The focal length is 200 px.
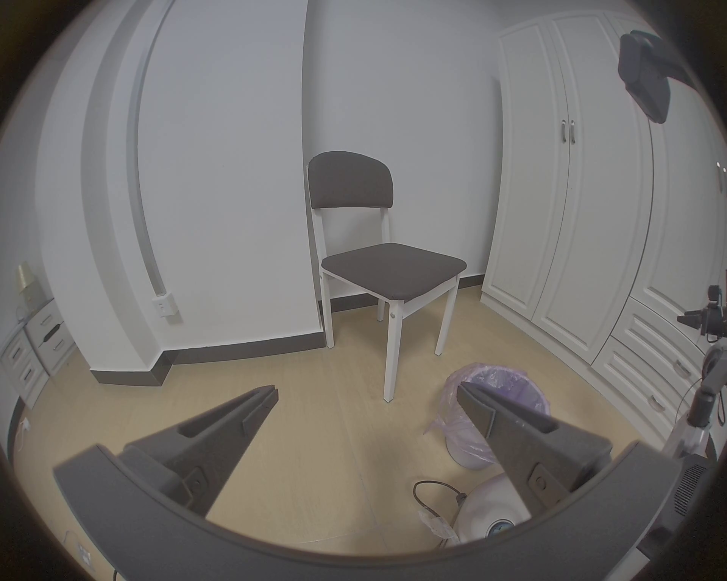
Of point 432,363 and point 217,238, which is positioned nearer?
point 217,238

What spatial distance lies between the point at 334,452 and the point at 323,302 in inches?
20.73

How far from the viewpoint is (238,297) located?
67.8cm

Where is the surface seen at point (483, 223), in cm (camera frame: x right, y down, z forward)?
(84.6, -48.3, 120.6)

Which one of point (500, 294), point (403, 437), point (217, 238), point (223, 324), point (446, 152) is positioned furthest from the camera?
point (500, 294)

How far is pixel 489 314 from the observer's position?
1090 millimetres

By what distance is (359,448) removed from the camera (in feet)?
1.57

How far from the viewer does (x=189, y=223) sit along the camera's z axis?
1.687 ft

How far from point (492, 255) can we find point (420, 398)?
3.106ft

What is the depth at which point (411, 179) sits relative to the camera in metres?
0.95

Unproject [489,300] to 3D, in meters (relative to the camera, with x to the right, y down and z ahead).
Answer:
(0.826, 0.058, 1.149)

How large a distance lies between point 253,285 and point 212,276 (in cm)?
16.5

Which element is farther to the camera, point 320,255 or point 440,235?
point 440,235

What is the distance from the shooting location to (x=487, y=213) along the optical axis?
1.18 metres

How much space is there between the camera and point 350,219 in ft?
3.13

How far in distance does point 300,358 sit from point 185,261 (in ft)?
1.99

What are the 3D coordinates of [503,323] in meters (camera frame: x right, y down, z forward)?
(0.828, 0.187, 1.003)

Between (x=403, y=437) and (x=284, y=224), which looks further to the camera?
(x=284, y=224)

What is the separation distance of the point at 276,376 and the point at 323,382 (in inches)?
7.82

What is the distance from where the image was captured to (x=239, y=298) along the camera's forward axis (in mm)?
681

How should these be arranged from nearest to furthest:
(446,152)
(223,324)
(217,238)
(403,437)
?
1. (403,437)
2. (217,238)
3. (223,324)
4. (446,152)

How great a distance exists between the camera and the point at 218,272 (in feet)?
2.02

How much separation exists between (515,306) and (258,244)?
130.4 cm
